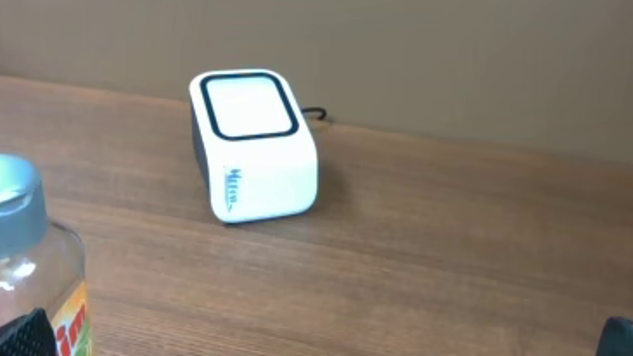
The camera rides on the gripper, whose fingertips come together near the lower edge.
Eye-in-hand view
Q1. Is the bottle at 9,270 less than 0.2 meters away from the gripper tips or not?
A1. yes

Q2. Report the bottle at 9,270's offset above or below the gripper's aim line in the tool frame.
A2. down by 0.045 meters

